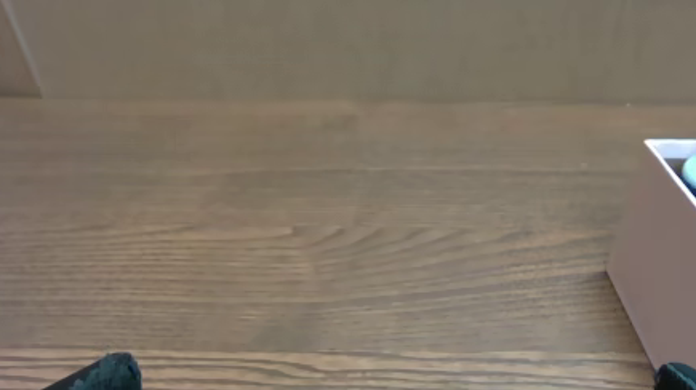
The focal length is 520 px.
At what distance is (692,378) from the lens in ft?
0.257

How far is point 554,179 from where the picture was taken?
17.77 inches

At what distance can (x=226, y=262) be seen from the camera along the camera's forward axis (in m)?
0.382

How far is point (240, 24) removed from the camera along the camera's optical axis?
578 mm

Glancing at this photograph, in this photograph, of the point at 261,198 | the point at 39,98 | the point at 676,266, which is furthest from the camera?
the point at 39,98

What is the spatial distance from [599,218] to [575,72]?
0.239 meters

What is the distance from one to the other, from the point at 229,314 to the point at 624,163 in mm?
374

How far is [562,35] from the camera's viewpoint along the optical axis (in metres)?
0.548

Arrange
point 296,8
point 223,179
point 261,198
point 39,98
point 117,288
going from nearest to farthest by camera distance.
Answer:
point 117,288 < point 261,198 < point 223,179 < point 296,8 < point 39,98

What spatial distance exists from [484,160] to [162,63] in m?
0.380

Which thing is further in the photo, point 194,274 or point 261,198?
point 261,198

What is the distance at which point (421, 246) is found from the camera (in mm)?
384

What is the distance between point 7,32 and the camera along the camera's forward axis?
2.005 feet

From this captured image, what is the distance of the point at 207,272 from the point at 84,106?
36.4 cm

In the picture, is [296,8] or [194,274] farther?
[296,8]

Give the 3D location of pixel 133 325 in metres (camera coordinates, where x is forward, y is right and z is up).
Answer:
(0.337, -0.132, -0.081)

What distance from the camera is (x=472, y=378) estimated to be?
28.6cm

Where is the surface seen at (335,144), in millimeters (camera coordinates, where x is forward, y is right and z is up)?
(526, -11, 50)

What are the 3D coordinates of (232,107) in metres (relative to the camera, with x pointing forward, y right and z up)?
(0.612, -0.130, 0.100)

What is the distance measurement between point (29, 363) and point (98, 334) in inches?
1.45

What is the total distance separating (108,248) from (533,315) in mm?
309

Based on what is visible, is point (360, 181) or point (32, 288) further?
point (360, 181)

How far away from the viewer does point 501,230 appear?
394 millimetres
